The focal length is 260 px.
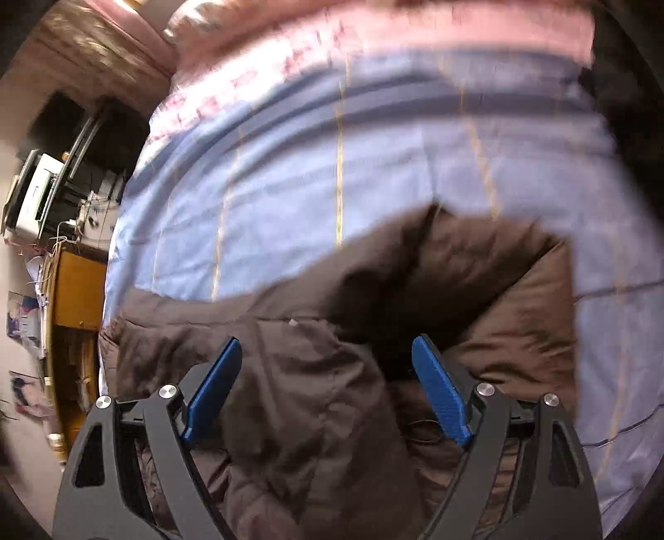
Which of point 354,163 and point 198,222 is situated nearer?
point 354,163

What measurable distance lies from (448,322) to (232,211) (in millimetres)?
279

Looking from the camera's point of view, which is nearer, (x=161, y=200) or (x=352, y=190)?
(x=352, y=190)

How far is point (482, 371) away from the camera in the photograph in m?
0.14

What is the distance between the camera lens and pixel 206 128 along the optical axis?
39.5cm

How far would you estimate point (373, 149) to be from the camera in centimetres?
26.2

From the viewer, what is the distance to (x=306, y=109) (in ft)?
1.02

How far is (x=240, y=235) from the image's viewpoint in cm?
29.3

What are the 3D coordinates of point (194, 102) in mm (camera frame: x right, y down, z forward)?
(-352, -435, 488)

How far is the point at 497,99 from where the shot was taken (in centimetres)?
22.7

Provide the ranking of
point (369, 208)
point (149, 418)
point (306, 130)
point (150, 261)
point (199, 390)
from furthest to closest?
point (150, 261), point (306, 130), point (369, 208), point (199, 390), point (149, 418)

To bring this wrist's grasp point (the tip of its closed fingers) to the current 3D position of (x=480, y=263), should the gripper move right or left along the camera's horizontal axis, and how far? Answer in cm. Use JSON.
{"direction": "right", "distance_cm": 9.8}

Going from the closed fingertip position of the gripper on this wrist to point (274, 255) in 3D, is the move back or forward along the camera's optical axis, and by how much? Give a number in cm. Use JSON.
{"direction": "forward", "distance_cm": 13.9}

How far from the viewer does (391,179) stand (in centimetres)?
24.6

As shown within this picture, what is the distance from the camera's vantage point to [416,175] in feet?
0.78

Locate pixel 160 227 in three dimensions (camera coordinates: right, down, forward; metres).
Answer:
(-0.300, -0.074, 0.374)

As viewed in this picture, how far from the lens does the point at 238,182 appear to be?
31.9 cm

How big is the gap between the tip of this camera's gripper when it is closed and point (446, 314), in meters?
0.09

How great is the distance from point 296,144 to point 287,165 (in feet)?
0.11

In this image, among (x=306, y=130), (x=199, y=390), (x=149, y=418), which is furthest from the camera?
(x=306, y=130)

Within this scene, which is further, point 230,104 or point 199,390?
point 230,104

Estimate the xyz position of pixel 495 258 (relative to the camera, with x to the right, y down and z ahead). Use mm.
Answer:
(111, -7, 144)

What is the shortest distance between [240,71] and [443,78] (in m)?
0.47

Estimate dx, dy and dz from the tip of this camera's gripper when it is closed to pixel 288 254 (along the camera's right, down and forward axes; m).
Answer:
(-0.044, -0.052, 0.133)

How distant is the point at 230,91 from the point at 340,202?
1.421ft

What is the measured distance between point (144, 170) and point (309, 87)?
0.45m

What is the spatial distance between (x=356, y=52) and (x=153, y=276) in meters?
0.53
